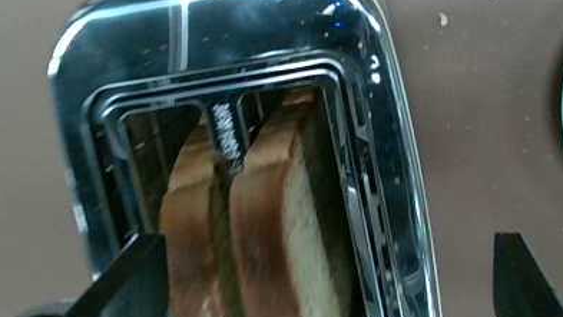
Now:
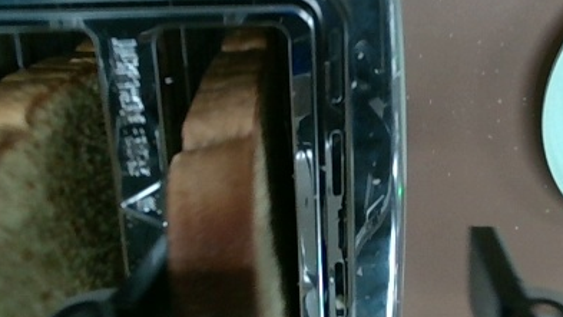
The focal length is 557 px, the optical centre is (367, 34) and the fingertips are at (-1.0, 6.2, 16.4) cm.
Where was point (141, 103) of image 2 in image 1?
[235, 145]
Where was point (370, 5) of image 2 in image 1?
[372, 61]
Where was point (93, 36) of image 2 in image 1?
[201, 105]
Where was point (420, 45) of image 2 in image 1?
[451, 80]
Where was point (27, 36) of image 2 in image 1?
[162, 111]
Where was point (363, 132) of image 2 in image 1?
[381, 147]
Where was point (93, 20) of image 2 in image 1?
[200, 95]
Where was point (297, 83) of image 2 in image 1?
[334, 122]
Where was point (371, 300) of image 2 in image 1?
[410, 269]
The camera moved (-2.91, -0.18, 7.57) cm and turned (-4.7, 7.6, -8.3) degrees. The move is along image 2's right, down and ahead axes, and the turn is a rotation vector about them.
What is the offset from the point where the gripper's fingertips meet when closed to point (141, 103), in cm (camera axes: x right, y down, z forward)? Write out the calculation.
In image 1: (235, 145)
Lens distortion: small
With the camera's turn undone = (235, 145) rotated by (4.7, -7.6, 8.3) degrees = (144, 76)
Shift in y = 76 - 103 = -27 px
Pixels from centre = 76 - 34 = 42 px
Depth = (focal length * move down - pixels from centre * move ahead) / shift = (557 * (-0.18) - 42 * 7.57) / (-27) = (-100.26 - 317.94) / (-27) = -418.2 / (-27) = 15.5 cm
Right of the camera = (x - centre x) * depth / focal length = (141 - 367) * 15.5 / 557 = -6.3 cm
Down from the camera = (y - centre y) * depth / focal length = (103 - 34) * 15.5 / 557 = 1.9 cm
From the fingertips = (right, down, depth) - fingertips = (-6.3, 1.9, 15.5) - (-1.0, 6.2, 16.4) = (-5.3, -4.3, -0.9) cm
Between the fingers? no
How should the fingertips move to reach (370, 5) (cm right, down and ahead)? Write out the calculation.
In image 1: (372, 61)
Lens distortion: small
With the camera's turn undone = (372, 61) rotated by (4.7, -7.6, 8.3) degrees = (297, 10)
Shift in x = 297 - 370 = -73 px
Pixels from centre = 297 - 367 = -70 px
Depth = (focal length * move right - pixels from centre * move ahead) / shift = (557 * (-2.91) - (-70) * 7.57) / (-73) = (-1620.87 - (-529.9)) / (-73) = -1090.97 / (-73) = 14.9 cm
Right of the camera = (x - centre x) * depth / focal length = (370 - 367) * 14.9 / 557 = 0.1 cm
Down from the camera = (y - centre y) * depth / focal length = (5 - 34) * 14.9 / 557 = -0.8 cm
From the fingertips = (right, down, depth) - fingertips = (0.1, -0.8, 14.9) - (-1.0, 6.2, 16.4) = (1.1, -7.0, -1.5) cm
Between the fingers? no
